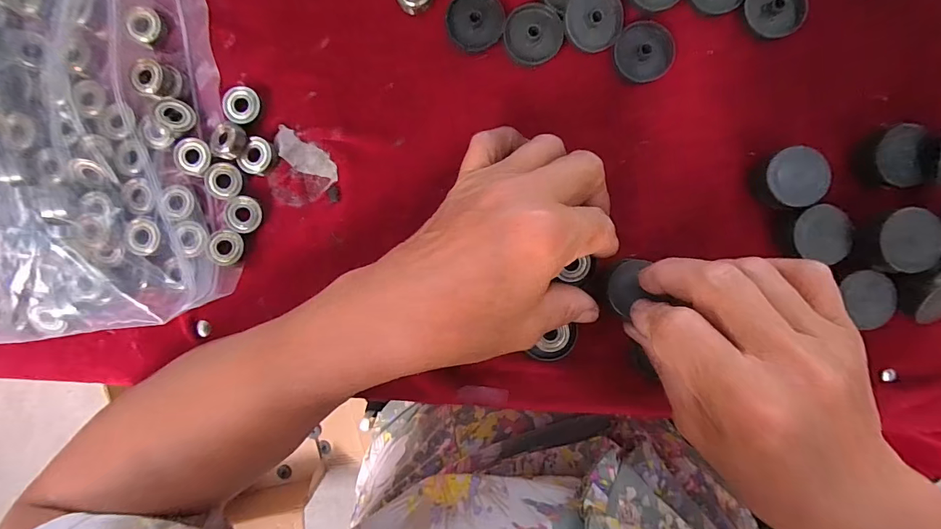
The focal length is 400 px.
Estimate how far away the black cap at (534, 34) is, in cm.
23.0
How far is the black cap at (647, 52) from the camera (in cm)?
22.9
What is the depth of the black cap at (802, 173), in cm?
22.5
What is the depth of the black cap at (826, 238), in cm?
22.2
